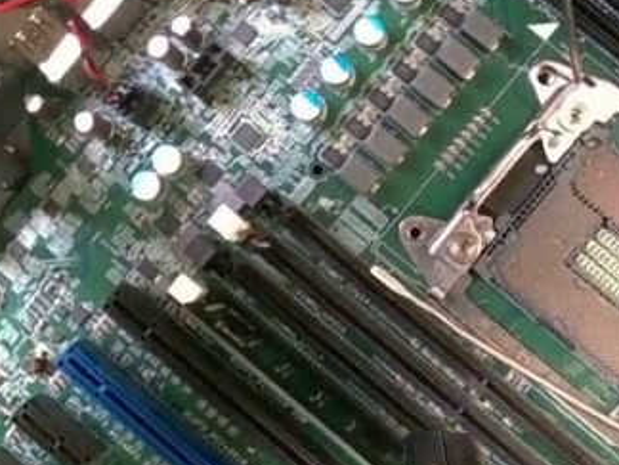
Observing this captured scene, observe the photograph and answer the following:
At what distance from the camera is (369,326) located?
0.676 feet

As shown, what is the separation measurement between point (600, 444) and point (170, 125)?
0.151 m

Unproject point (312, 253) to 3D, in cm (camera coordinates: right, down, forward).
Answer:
(0.1, 0.6, 21.0)

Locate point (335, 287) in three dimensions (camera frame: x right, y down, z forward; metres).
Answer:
(0.007, 0.015, 0.209)

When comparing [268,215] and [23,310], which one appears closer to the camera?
[268,215]

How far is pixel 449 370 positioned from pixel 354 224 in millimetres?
48

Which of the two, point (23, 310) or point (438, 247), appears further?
point (23, 310)

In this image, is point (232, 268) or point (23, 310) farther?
point (23, 310)

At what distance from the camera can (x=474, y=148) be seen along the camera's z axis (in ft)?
0.678

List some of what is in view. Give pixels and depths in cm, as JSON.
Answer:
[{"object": "bare processor socket", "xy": [606, 261], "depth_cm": 20.0}, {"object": "motherboard", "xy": [350, 117], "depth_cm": 21.2}]

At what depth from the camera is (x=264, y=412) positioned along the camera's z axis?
20.6 centimetres

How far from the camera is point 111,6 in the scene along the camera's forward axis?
207 millimetres

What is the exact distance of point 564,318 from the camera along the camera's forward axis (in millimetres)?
200

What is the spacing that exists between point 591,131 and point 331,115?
0.072 metres

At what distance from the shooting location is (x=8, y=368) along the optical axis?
227mm

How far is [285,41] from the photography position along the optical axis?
21.5cm

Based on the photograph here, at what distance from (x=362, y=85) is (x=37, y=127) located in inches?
3.74

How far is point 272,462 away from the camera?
0.213m
